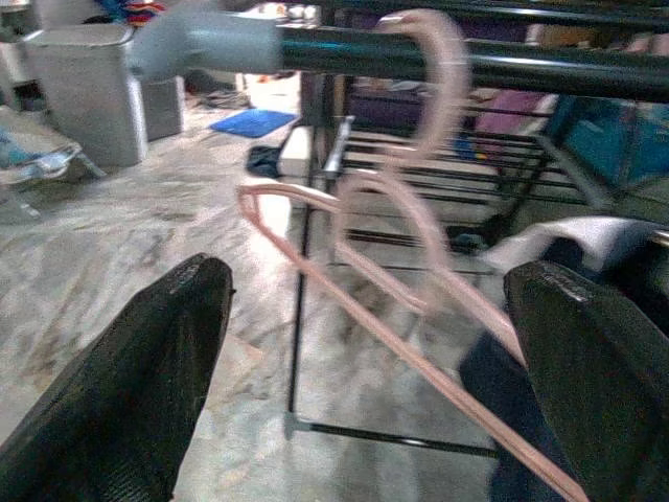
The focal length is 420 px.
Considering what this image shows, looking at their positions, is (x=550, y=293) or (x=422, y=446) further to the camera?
(x=422, y=446)

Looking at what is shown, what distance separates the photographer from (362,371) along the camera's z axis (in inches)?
40.31

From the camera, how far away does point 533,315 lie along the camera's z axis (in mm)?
90

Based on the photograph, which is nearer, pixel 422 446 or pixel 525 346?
pixel 525 346

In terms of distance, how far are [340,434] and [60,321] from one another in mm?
776

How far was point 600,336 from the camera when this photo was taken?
6.9 centimetres

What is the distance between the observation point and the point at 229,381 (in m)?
0.974

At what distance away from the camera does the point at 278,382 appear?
0.979m

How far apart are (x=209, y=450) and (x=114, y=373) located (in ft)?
2.934

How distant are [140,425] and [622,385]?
0.242ft

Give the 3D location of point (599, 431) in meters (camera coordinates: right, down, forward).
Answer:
(0.044, 0.031, 0.070)

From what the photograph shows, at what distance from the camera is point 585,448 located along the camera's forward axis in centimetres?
7.5

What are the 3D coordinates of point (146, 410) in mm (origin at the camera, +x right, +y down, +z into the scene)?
(-29, 25, 65)

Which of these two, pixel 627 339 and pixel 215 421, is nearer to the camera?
pixel 627 339

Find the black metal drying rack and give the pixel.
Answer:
[512, 68]

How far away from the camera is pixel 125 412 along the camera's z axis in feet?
0.199

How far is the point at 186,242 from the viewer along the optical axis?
1.422 metres
